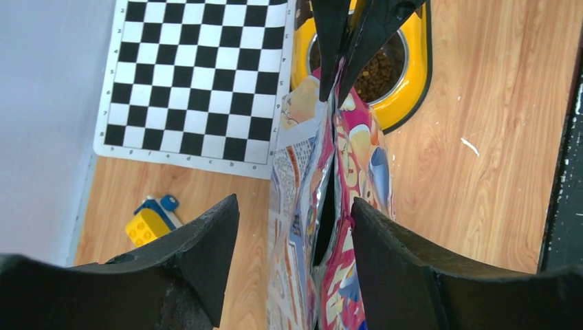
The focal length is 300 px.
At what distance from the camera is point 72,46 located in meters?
0.47

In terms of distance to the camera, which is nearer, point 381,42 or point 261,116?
point 381,42

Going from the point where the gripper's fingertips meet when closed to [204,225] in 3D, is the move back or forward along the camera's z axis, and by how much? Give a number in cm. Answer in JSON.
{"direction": "back", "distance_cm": 4.8}

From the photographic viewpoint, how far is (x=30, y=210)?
452 mm

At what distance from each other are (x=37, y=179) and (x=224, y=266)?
19.56 inches

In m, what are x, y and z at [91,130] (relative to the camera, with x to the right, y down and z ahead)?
(-0.365, -0.067, 0.524)

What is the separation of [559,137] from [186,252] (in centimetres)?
51.0

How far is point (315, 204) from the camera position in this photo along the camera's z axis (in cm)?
14.9

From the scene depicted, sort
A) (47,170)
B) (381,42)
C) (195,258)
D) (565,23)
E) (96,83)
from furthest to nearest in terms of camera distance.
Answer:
(96,83), (47,170), (565,23), (381,42), (195,258)

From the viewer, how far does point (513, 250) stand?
0.40 m

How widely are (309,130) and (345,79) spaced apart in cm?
8.0

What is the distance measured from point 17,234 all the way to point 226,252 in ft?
1.65

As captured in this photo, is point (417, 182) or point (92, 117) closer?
point (417, 182)

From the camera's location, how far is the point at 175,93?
0.50m

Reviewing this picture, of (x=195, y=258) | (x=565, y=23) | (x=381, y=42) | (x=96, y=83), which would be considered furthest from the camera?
(x=96, y=83)

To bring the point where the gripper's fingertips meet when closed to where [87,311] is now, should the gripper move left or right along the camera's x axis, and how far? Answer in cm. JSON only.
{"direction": "left", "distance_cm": 3.2}

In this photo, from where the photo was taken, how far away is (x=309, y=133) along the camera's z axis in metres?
0.23

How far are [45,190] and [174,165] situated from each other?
0.20 meters

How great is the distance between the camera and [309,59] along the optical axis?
0.42m

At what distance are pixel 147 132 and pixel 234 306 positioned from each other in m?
0.32

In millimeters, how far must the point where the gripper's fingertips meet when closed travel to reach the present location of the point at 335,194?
23

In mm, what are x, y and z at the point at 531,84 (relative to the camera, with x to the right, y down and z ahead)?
(329, -117, 412)

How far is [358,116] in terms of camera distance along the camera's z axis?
0.748 ft

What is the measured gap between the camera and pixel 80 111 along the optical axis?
0.50 meters

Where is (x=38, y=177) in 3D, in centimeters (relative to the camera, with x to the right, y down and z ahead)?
(-39.9, 1.5, 45.3)

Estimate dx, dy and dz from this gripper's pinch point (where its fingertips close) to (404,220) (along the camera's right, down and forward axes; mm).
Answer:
(157, 58, 280)

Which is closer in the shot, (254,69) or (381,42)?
(381,42)
